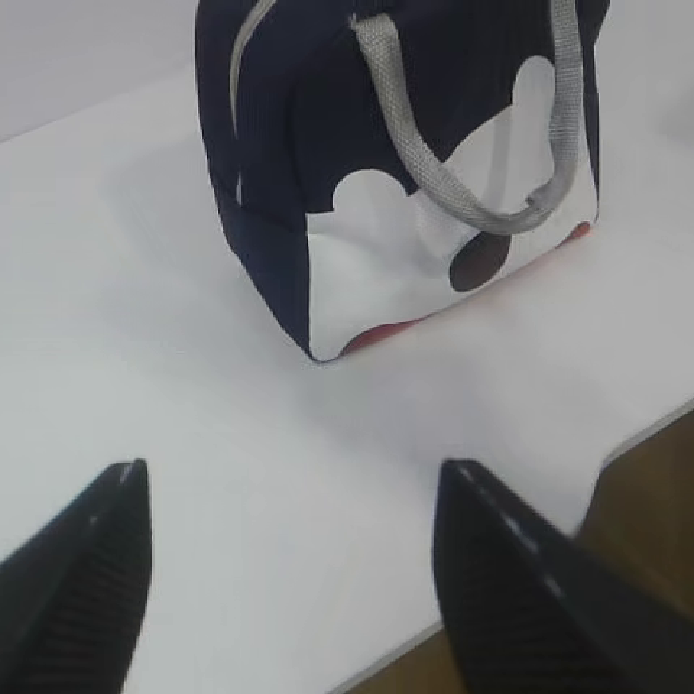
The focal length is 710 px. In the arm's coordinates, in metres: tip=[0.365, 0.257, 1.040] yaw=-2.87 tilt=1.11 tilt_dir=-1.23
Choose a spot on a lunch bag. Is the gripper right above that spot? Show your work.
Lunch bag: at (392, 158)
Spot straight below the gripper: below the image
Gap right in the image ≈ 0.038 m
Gap up in the image ≈ 0.233 m
Image right, in the arm's axes = (cos(yaw), sin(yaw)) = (cos(-2.87), sin(-2.87)) = (-0.963, -0.268)
Image up, in the arm's axes = (-sin(yaw), cos(yaw)) = (0.268, -0.963)
Move = gap right · image right + gap up · image up = 0.038 · (-0.963, -0.268) + 0.233 · (0.268, -0.963) = (0.026, -0.235) m
New position = tip + move = (0.365, 0.257) + (0.026, -0.235) = (0.391, 0.022) m
Distance to move = √(0.026² + (-0.235)²) = 0.236 m
Lined up (within 0.02 m)? 0.236 ≥ 0.02, so no
